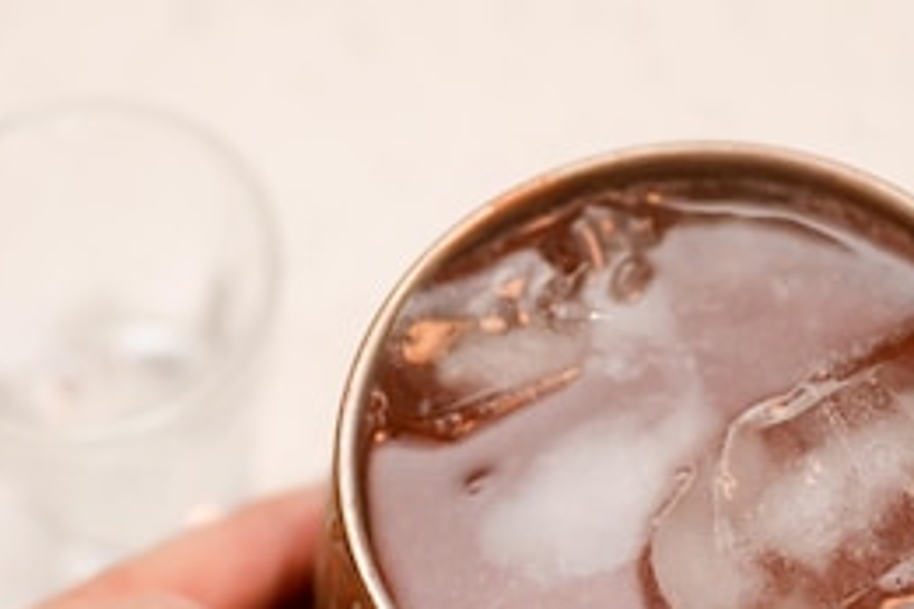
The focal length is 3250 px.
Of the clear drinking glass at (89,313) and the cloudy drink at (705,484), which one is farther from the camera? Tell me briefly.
The clear drinking glass is the farther one.
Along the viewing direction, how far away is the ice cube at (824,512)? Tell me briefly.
Maybe 34.5 cm.
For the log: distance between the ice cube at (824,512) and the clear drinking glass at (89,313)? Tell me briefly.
I'd say 16.6 cm.
